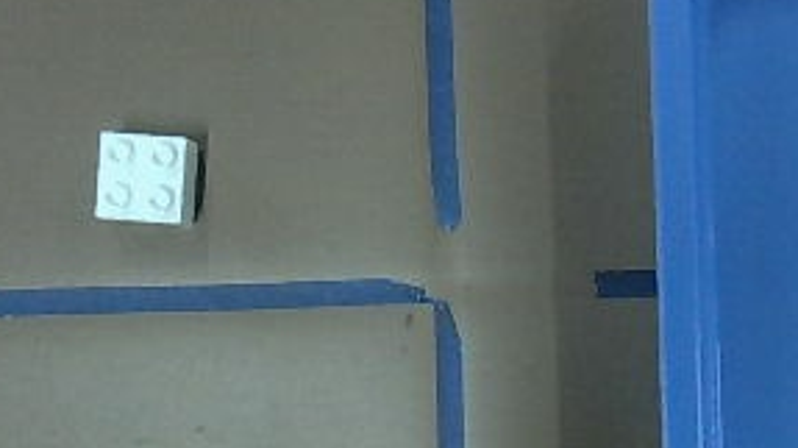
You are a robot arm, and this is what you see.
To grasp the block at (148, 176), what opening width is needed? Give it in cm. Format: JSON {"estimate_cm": 3.7}
